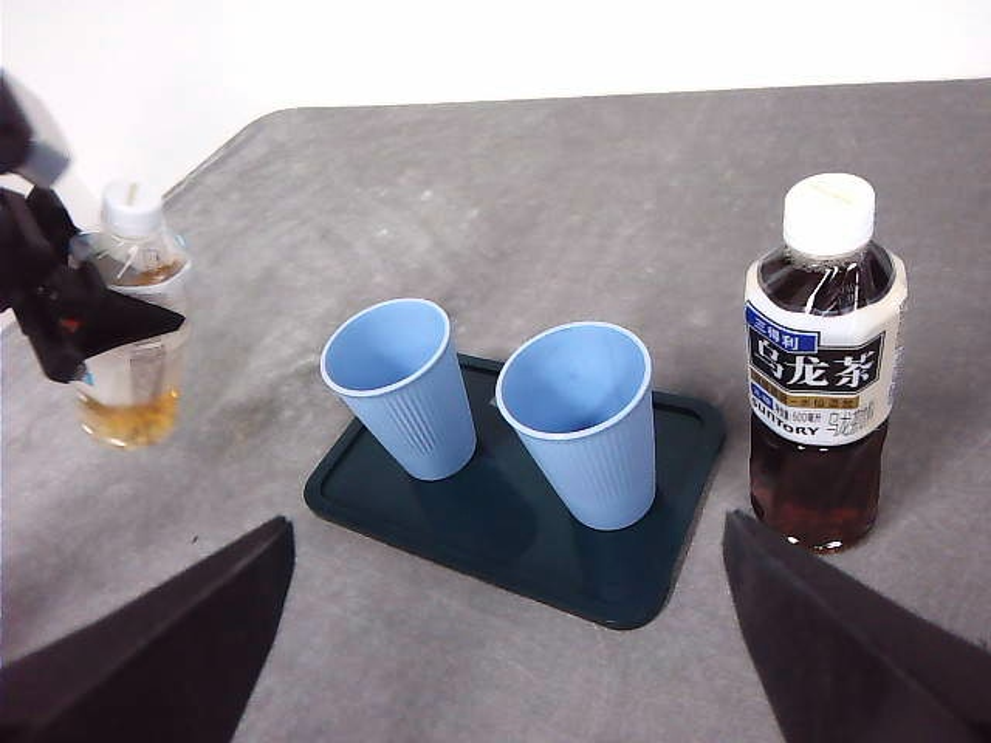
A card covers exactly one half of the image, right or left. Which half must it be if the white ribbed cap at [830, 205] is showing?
left

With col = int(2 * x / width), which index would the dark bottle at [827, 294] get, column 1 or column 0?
column 1

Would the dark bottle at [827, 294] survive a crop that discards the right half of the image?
no

